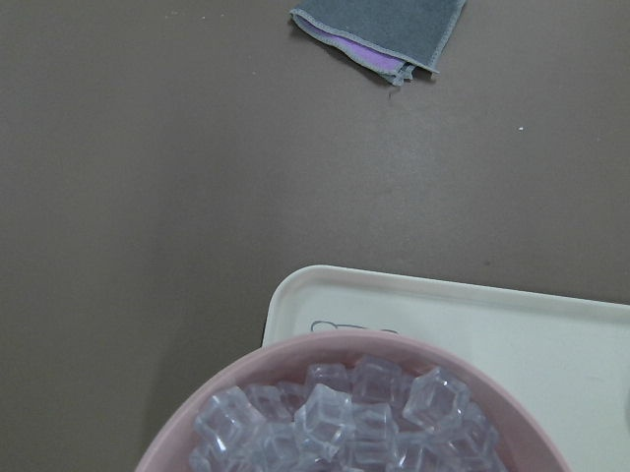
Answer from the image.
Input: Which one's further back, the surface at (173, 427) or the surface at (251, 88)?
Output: The surface at (251, 88).
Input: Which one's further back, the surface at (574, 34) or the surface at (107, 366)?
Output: The surface at (574, 34).
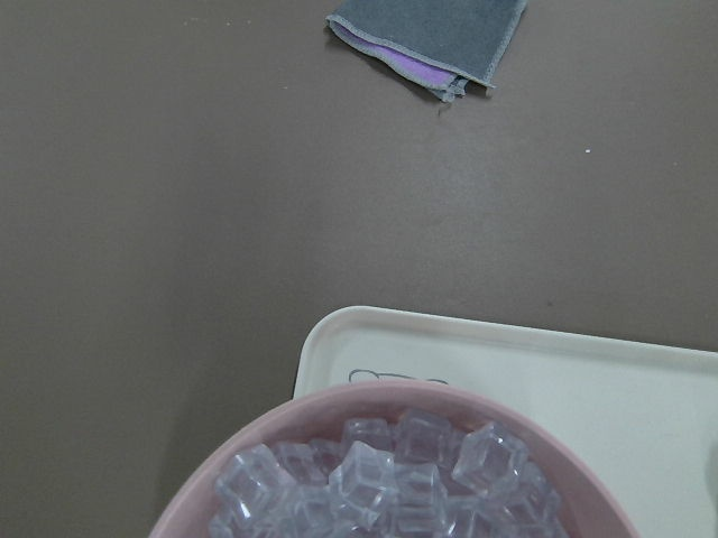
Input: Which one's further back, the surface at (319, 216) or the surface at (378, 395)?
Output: The surface at (319, 216).
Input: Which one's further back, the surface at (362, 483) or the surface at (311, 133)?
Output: The surface at (311, 133).
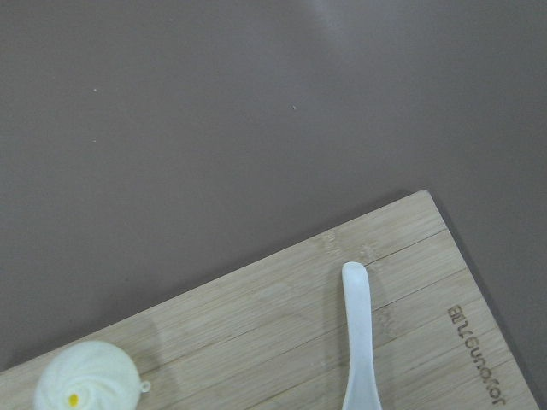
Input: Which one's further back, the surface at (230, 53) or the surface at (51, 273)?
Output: The surface at (230, 53).
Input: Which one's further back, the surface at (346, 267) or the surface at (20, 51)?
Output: The surface at (20, 51).
